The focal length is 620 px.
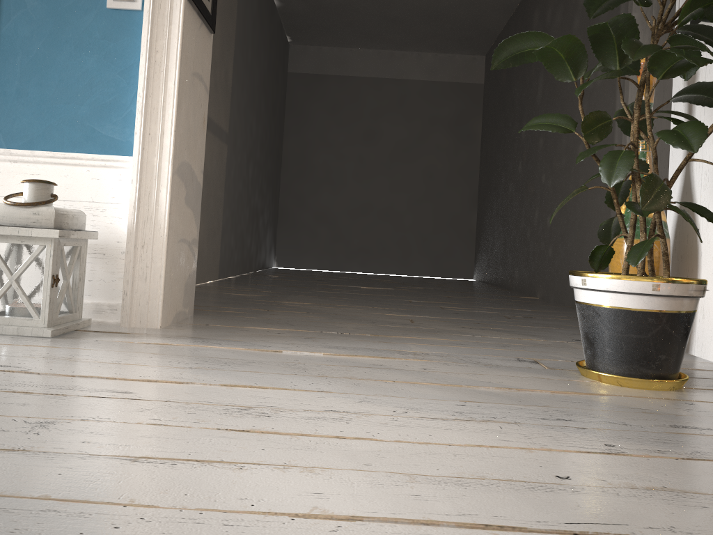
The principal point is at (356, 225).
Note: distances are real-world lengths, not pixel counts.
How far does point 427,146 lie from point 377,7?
2.08 meters

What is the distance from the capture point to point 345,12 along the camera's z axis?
7028 mm

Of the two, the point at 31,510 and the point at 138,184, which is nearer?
the point at 31,510

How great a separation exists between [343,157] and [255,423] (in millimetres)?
7240

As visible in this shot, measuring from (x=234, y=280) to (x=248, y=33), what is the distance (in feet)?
7.27

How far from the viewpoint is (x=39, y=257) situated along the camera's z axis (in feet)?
6.17

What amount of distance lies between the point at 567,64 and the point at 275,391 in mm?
1212

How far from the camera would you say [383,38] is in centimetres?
783

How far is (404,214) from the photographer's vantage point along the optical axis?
8.19 metres

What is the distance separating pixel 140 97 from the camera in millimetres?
2147

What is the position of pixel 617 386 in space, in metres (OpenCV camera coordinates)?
(0.69, 0.43, 1.63)

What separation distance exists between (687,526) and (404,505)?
0.35 meters

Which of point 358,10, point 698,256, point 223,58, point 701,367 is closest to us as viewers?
point 701,367

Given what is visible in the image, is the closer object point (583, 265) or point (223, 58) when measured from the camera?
point (583, 265)

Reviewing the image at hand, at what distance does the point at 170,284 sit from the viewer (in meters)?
2.22

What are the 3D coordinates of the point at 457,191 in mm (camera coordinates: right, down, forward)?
(1339, -454, 8199)

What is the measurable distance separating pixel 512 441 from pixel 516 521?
34 centimetres

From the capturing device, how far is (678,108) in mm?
2527

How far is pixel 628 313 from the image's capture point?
5.29 feet

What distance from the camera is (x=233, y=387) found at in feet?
4.46

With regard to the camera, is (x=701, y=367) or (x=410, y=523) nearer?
(x=410, y=523)

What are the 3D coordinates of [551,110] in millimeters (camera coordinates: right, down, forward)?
(1620, -956, 5127)

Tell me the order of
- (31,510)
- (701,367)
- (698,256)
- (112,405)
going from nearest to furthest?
1. (31,510)
2. (112,405)
3. (701,367)
4. (698,256)
